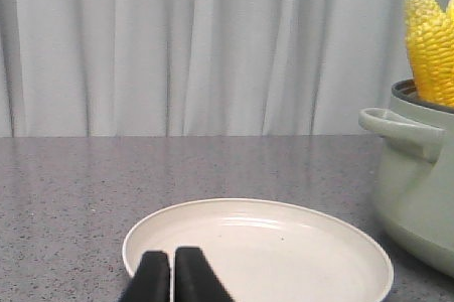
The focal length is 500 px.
From the camera's view, which side of the corn, left or right, is nearer to the gripper?
left
Which way should the wrist camera pan, left or right, to bring the grey-green pot at (x=439, y=183) to the middle of the image?
right
